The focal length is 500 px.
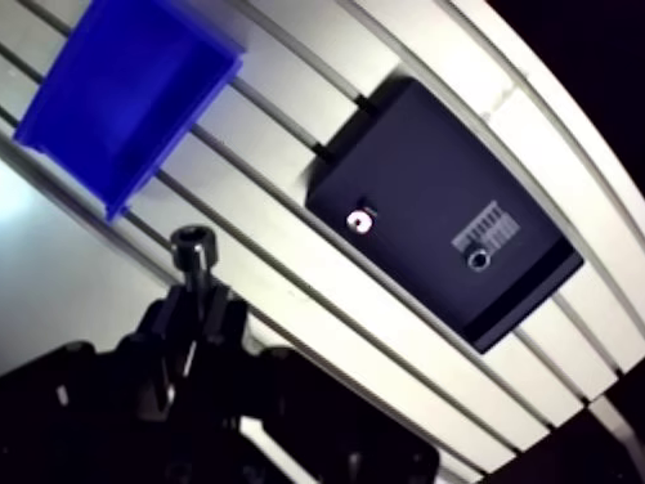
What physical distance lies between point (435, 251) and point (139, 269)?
0.257 m

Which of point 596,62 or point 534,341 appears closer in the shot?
point 534,341

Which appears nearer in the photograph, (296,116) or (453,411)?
(296,116)

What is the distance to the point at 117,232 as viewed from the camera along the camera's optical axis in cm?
41.4

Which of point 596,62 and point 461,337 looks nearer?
point 461,337

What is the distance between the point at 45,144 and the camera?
1.117ft

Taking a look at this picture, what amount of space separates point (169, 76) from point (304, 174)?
131mm

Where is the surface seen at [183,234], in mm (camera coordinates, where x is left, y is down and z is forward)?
(46, -2, 158)

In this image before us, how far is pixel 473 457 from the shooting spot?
1.689 feet

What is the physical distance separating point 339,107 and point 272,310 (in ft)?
0.619

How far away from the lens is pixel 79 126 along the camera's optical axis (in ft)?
1.207

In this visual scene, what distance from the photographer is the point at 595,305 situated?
0.425 m

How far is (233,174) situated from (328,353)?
189 millimetres

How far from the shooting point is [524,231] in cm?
39.1

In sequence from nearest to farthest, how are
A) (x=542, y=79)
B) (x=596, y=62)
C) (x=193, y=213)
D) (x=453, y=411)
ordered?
(x=542, y=79) < (x=193, y=213) < (x=453, y=411) < (x=596, y=62)

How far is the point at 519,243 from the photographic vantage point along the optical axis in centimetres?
39.6

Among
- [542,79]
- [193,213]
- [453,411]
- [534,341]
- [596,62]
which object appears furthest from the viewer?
[596,62]

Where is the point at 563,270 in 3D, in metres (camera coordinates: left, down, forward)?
(-0.203, 0.023, 0.380)

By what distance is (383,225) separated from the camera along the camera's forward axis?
39.5cm

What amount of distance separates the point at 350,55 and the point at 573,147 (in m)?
0.200

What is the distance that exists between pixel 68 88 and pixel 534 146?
1.213 ft

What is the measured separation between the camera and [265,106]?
14.60 inches

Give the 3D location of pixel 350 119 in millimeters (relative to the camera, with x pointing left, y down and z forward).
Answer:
(-22, -93, 368)
